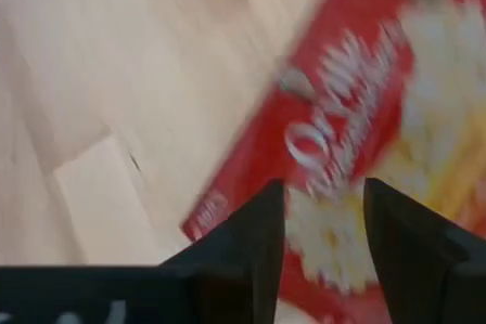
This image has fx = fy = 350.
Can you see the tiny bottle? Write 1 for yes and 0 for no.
0
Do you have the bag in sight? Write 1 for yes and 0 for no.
1
